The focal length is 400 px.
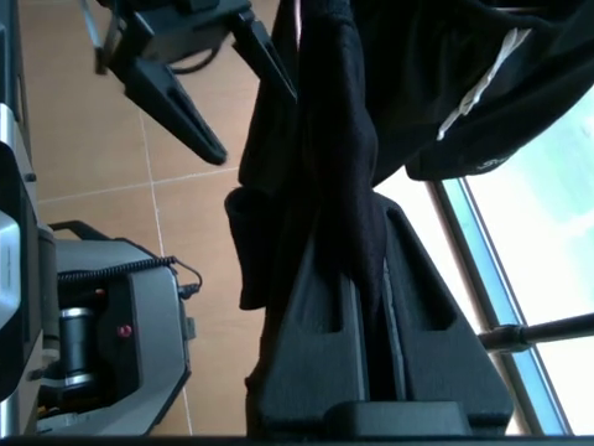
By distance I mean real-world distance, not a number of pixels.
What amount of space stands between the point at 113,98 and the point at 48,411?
1.025 metres

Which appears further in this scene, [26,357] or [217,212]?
[217,212]

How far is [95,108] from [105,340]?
873 mm

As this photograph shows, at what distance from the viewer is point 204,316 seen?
124.6 cm

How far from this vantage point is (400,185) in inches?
55.08

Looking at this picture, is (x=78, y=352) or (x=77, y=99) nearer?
(x=78, y=352)

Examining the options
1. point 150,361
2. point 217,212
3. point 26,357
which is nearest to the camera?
point 26,357

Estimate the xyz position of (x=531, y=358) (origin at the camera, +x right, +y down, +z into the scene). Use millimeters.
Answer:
(744, 430, 1207)

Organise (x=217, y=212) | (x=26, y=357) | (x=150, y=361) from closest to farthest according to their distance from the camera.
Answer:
1. (x=26, y=357)
2. (x=150, y=361)
3. (x=217, y=212)

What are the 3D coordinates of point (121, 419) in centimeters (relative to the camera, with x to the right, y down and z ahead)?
(-36.0, 40.6, 84.9)

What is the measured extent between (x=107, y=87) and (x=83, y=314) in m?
0.881

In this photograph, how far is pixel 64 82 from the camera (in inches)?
58.55

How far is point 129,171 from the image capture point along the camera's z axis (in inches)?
54.64

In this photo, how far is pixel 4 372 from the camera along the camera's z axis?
0.403 meters

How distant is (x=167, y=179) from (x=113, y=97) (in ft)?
1.263

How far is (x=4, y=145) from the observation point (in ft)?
1.525

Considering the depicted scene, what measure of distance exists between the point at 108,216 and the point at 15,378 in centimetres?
99.8

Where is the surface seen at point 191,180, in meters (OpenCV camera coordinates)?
(-0.357, -0.145, 1.397)

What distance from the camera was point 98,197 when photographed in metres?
1.344

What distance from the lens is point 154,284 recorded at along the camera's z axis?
0.994 metres

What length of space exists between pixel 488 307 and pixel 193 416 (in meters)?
0.961

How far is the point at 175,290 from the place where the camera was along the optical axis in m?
0.994

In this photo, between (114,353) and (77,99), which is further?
(77,99)
